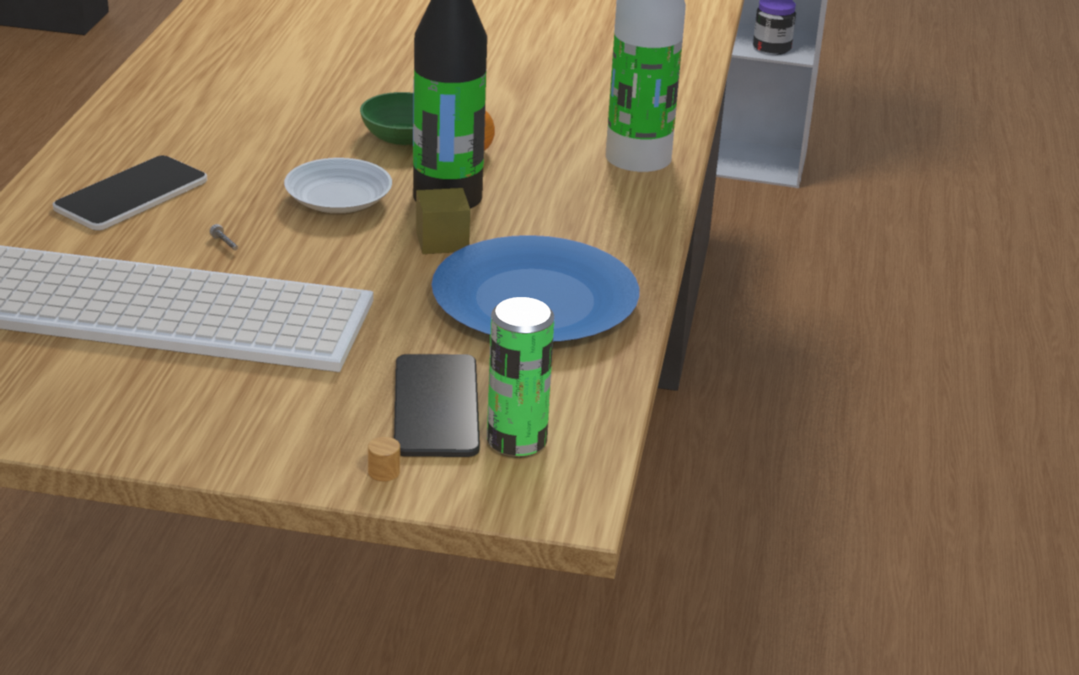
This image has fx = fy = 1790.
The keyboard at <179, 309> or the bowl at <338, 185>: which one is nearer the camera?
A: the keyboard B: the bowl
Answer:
A
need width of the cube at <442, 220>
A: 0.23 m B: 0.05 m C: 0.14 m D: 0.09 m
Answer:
B
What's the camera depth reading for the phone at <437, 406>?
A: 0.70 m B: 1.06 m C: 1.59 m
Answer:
C
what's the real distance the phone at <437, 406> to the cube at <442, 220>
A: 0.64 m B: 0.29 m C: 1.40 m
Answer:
B
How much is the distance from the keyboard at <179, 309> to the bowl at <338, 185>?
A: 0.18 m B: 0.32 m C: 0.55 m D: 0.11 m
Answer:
B
